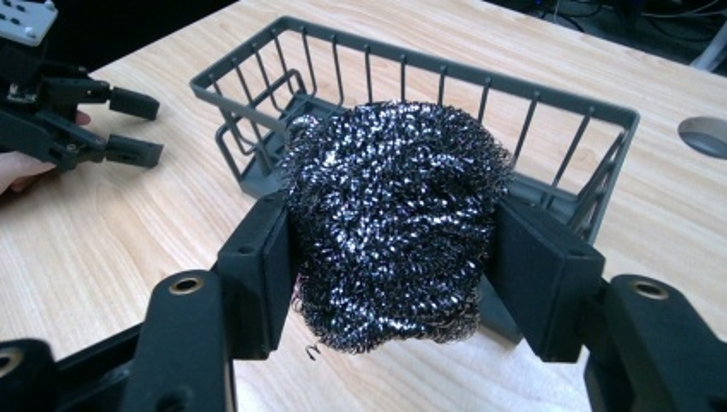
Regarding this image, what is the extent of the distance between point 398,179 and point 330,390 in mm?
173

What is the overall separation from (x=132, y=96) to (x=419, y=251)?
1.239 ft

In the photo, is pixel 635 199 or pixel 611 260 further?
pixel 635 199

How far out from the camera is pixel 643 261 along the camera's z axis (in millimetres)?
236

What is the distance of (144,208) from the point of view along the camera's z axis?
0.305 m

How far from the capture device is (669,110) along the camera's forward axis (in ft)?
1.038

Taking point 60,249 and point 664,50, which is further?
point 664,50

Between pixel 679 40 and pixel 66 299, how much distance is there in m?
1.980

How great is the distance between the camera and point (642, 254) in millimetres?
238

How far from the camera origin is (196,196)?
30.8 centimetres

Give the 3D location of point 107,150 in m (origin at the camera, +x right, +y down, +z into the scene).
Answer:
(-0.205, -0.044, 0.297)

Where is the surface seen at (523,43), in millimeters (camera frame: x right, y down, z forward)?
(171, -172, 394)

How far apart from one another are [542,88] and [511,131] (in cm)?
13.2

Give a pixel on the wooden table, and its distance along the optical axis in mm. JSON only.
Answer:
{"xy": [112, 232], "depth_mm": 294}

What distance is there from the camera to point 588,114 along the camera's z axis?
18.5cm

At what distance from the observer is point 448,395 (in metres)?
0.202

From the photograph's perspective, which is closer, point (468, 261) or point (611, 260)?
point (468, 261)

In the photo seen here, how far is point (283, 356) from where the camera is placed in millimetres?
223

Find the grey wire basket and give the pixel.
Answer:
(412, 84)
